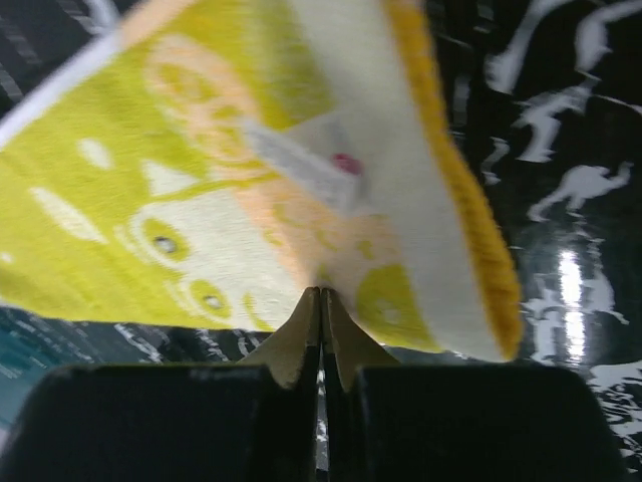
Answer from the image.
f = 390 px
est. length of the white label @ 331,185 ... 4 centimeters
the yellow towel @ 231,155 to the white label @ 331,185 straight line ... 3 centimeters
